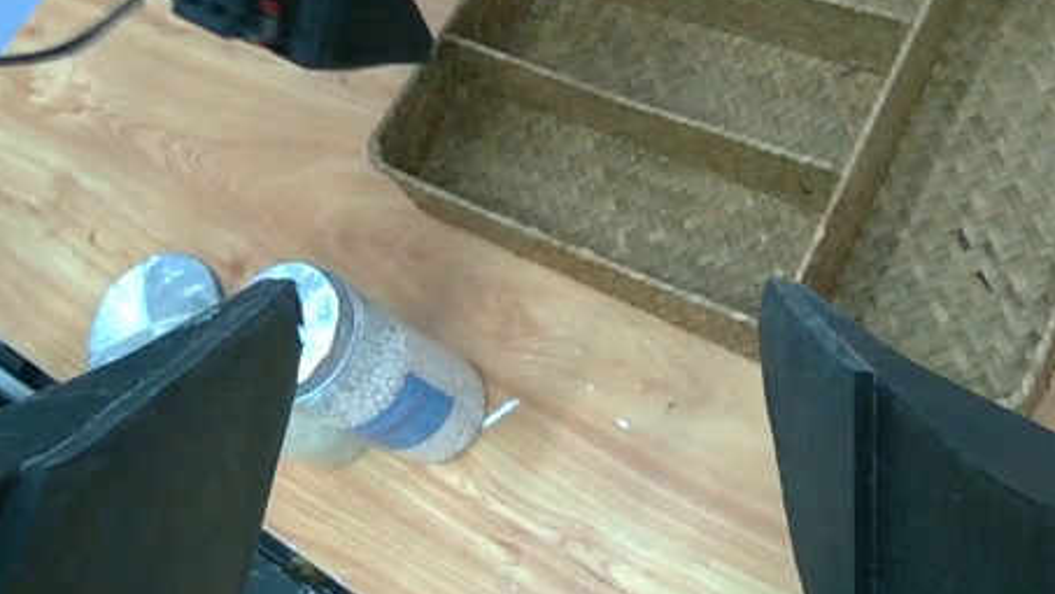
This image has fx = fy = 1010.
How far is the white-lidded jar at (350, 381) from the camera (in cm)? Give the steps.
Actual span ≈ 5.4 cm
Edge pixels: (324, 422), (393, 316)
Apparent span = √((393 - 324)² + (422 - 316)²) = 126 px
Depth = focal length × actual span / apparent span = 1010 × 5.4 / 126 = 43.3 cm
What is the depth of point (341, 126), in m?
0.653
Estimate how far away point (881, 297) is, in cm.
48.5
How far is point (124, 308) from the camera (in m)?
0.438
